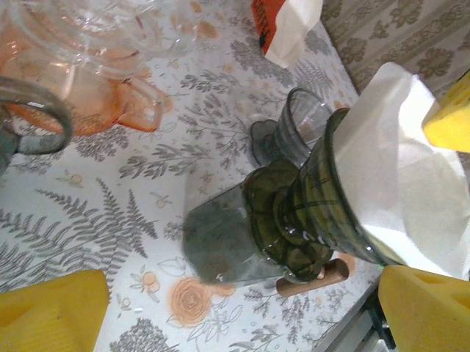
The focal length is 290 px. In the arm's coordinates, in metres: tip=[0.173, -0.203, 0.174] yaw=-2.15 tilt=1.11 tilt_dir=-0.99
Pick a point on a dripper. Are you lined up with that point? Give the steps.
Dripper: at (312, 199)
Spot straight below the gripper: (102, 310)
Offset right in the image ≈ 0.065 m
Offset up in the image ≈ 0.054 m
Image right, in the arm's axes = (cos(yaw), sin(yaw)) = (cos(-2.15), sin(-2.15)) = (-0.547, -0.837)
Image up, in the arm's axes = (-sin(yaw), cos(yaw)) = (0.837, -0.547)
Move = offset right × image right + offset up × image up = 0.065 × (-0.547, -0.837) + 0.054 × (0.837, -0.547) = (0.010, -0.084) m
Target = tip + move = (0.173, -0.203) + (0.010, -0.084) = (0.183, -0.287) m
Length of the move = √(0.010² + (-0.084)²) = 0.085 m
Lined up (within 0.02 m)? 0.085 ≥ 0.02, so no
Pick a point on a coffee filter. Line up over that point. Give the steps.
Coffee filter: at (396, 169)
Spot straight below the gripper: (102, 310)
Offset right in the image ≈ 0.070 m
Offset up in the image ≈ 0.053 m
Image right, in the arm's axes = (cos(yaw), sin(yaw)) = (cos(-2.15), sin(-2.15)) = (-0.547, -0.837)
Image up, in the arm's axes = (-sin(yaw), cos(yaw)) = (0.837, -0.547)
Move = offset right × image right + offset up × image up = 0.070 × (-0.547, -0.837) + 0.053 × (0.837, -0.547) = (0.006, -0.088) m
Target = tip + move = (0.173, -0.203) + (0.006, -0.088) = (0.179, -0.291) m
Length of the move = √(0.006² + (-0.088)²) = 0.088 m
Lined up before the move (within 0.02 m)? 0.088 ≥ 0.02, so no
